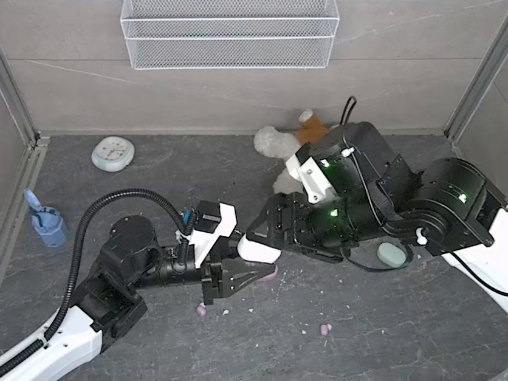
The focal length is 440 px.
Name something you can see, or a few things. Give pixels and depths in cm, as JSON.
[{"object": "white wire mesh basket", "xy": [160, 36], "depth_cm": 95.6}]
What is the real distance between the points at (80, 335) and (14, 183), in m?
0.79
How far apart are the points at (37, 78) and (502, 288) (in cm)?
107.7
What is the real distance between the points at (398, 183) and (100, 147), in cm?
88.0
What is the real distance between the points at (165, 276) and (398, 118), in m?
0.91
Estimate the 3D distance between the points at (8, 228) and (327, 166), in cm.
88.6
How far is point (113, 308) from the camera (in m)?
0.56
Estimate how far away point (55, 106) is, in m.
1.20
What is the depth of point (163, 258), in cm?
61.1
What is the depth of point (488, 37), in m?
1.05
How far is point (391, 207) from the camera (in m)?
0.43
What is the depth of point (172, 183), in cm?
111.2
